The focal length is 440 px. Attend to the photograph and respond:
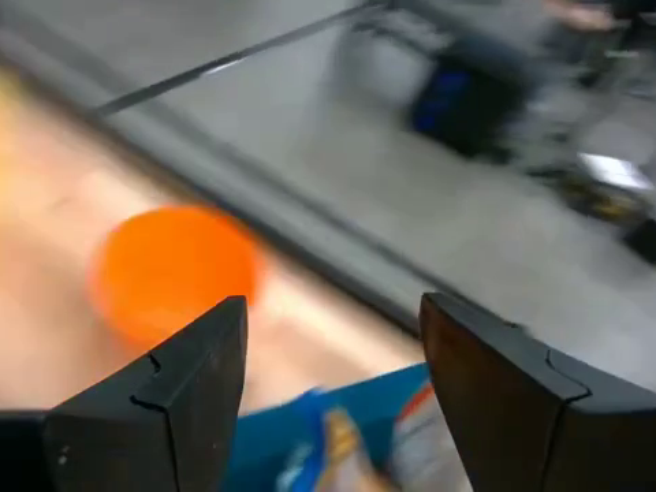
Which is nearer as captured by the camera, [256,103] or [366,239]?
[366,239]

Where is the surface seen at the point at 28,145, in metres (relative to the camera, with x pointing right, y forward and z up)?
(-0.282, 0.400, 0.094)

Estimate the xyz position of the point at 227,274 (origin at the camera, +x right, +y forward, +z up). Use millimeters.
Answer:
(-83, 365, -23)

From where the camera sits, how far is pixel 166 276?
35.8 centimetres

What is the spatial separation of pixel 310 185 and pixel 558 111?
2379mm

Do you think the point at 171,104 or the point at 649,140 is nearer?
the point at 171,104

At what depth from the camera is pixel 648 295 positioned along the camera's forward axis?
7.898 feet

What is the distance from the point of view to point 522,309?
1960 mm

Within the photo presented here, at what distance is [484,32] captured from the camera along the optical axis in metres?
2.49

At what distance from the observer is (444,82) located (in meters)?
2.44

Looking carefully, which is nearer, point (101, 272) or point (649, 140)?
point (101, 272)

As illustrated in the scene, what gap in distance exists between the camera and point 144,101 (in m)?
1.98

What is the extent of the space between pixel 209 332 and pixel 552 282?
2.37 metres

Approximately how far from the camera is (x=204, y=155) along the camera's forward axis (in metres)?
1.89

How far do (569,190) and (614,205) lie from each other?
0.858 ft

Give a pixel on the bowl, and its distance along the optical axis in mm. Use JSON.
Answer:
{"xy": [174, 274], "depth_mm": 363}

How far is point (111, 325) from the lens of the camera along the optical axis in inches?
12.49
